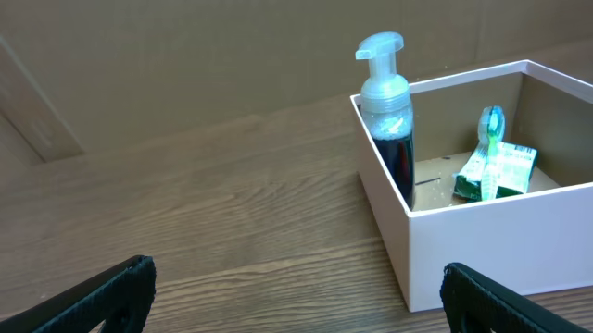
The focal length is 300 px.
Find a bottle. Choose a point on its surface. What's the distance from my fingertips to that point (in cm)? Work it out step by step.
Where the fingertips would meet: at (294, 273), depth ≈ 9.5 cm
Bottle: at (385, 105), depth ≈ 25.6 cm
Ahead = object depth - fingertip depth = 25.6 - 9.5 = 16.1 cm
Right of the fingertips ≈ 7.7 cm
Down from the fingertips ≈ -8.6 cm
Total distance = √(ahead² + right² + down²) = √(16.1² + 7.7² + (-8.6)²) = 19.8 cm
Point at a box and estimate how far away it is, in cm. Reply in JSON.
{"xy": [520, 236], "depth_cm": 17.9}
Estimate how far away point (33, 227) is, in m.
0.433
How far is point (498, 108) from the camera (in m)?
0.299
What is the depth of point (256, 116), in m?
0.589
